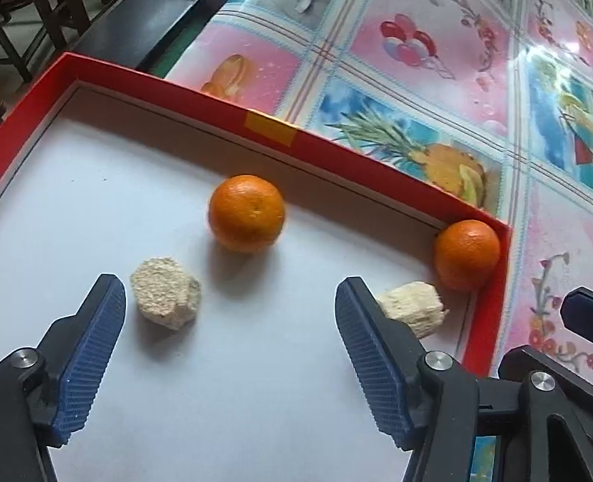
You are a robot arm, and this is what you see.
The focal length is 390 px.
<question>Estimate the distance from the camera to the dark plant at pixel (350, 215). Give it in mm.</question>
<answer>not in this picture</answer>
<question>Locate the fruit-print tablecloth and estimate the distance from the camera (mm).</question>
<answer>(455, 31), 249mm</answer>
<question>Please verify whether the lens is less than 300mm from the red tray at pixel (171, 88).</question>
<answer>yes</answer>
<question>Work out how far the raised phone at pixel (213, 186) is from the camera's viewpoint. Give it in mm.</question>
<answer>can't see any raised phone</answer>
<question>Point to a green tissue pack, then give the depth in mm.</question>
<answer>no green tissue pack visible</answer>
